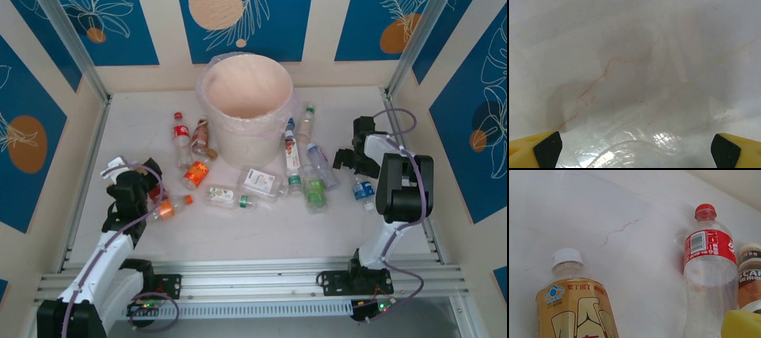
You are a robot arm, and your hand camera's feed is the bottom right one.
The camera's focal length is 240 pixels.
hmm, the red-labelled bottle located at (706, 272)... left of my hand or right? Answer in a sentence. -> In this image, the red-labelled bottle located at (706, 272) sits on the gripper's right.
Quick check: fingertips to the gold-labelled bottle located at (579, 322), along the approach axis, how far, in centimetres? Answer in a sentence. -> The forward offset of the gold-labelled bottle located at (579, 322) from the gripper's fingertips along the approach axis is 5.9 centimetres.
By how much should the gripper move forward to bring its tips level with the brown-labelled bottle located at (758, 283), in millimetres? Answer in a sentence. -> For the fingertips to be even with the brown-labelled bottle located at (758, 283), the arm must advance 155 millimetres.
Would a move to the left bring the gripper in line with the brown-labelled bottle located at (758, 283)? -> No.
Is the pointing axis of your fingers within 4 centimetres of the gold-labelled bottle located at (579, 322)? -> No.
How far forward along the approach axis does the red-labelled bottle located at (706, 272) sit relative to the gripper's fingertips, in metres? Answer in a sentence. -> Depth-wise, along the approach, the red-labelled bottle located at (706, 272) lies in front of the fingers by 0.152 metres.
